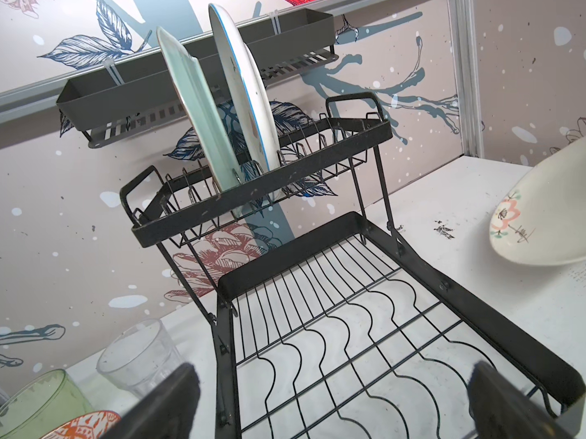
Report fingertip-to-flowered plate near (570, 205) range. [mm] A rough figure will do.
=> 363mm
